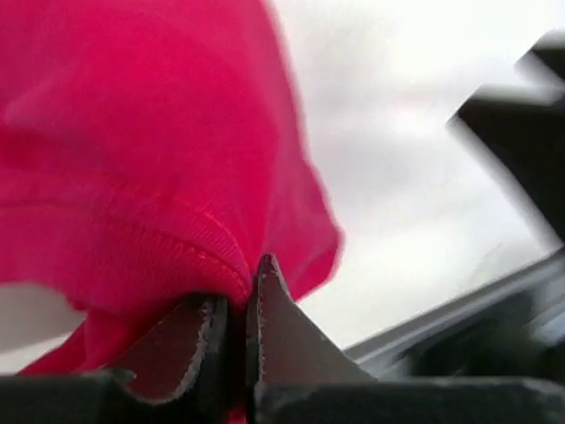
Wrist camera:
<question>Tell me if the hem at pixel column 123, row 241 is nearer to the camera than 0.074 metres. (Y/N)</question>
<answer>N</answer>
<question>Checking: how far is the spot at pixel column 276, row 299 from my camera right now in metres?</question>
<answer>About 0.111 metres</answer>
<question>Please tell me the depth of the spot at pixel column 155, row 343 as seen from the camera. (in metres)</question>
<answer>About 0.089 metres</answer>
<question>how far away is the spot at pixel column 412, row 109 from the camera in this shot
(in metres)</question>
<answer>About 0.399 metres</answer>
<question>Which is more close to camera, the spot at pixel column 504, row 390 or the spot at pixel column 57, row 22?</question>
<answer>The spot at pixel column 504, row 390</answer>
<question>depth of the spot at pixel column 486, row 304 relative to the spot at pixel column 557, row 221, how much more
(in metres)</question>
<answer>About 0.317 metres</answer>
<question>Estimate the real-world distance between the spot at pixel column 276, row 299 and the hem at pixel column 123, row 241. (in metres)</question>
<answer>About 0.041 metres</answer>
